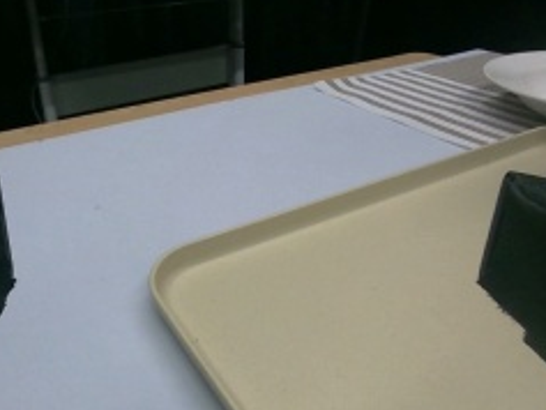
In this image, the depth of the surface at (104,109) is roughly 163.5 cm.
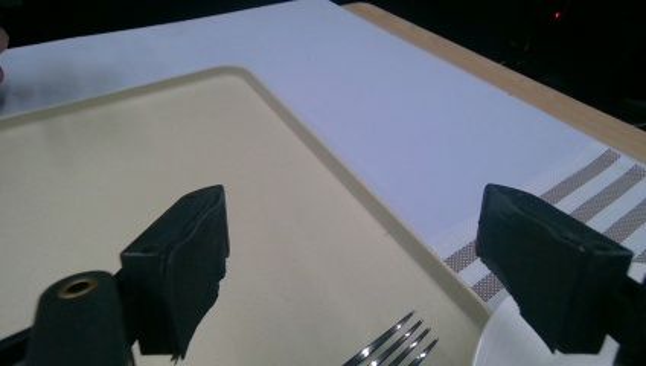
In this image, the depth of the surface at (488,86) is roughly 39.2 cm.
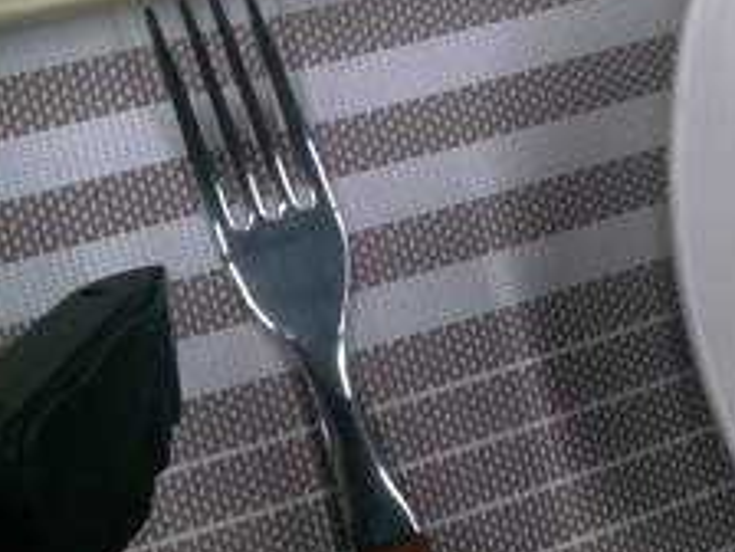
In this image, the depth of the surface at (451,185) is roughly 14.6 cm.
